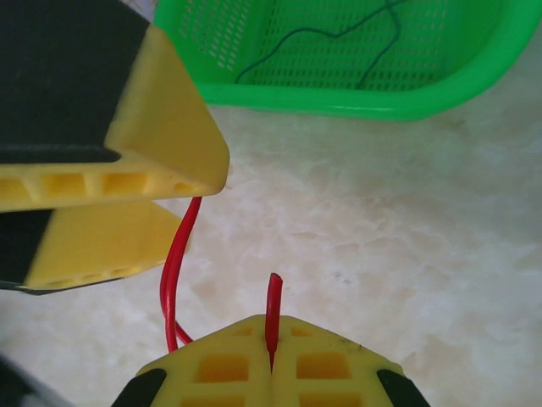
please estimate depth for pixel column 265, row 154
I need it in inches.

12.7 in

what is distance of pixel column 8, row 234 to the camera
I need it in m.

0.126 m

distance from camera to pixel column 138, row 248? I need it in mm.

143 mm

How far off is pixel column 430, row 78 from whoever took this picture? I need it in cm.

27.2 cm

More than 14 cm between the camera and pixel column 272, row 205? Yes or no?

yes

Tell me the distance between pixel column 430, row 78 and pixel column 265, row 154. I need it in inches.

6.1 in

